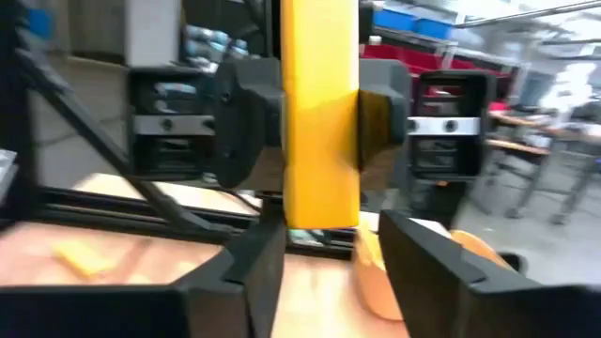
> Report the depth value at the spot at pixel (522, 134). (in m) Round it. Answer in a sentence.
The estimated depth of the spot at pixel (522, 134) from the camera is 3.3 m.
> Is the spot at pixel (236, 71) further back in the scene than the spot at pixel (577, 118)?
no
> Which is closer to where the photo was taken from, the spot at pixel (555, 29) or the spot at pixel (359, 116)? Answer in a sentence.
Between the spot at pixel (555, 29) and the spot at pixel (359, 116), the one more in the foreground is the spot at pixel (359, 116).
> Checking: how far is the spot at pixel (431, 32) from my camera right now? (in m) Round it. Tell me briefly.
The spot at pixel (431, 32) sits 3.5 m from the camera.
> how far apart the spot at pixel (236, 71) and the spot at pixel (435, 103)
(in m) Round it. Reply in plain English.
Straight-line distance, the spot at pixel (236, 71) to the spot at pixel (435, 103): 0.1 m.
